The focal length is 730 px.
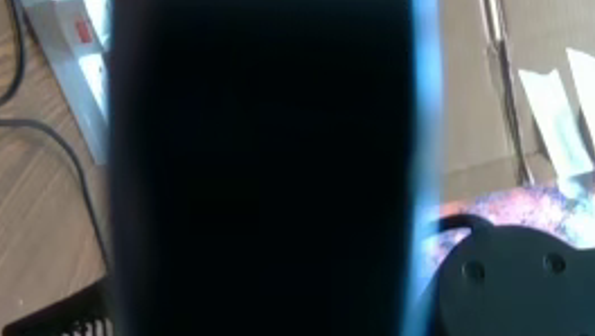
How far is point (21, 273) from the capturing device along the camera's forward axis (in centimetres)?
43.3

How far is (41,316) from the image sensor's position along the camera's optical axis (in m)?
0.322

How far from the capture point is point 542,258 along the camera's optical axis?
0.800ft

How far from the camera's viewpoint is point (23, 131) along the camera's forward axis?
0.475 metres

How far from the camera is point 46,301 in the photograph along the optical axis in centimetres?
45.8

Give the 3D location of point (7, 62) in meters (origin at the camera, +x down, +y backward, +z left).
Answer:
(-0.070, -0.473, 0.193)

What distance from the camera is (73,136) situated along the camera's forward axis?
0.559 meters

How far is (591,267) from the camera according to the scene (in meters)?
0.245

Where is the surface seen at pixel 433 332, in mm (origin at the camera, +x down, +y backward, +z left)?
(50, -228, -41)

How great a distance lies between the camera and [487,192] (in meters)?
1.110

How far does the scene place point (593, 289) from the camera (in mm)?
242

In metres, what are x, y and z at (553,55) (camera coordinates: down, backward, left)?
(-0.157, -1.023, -0.352)
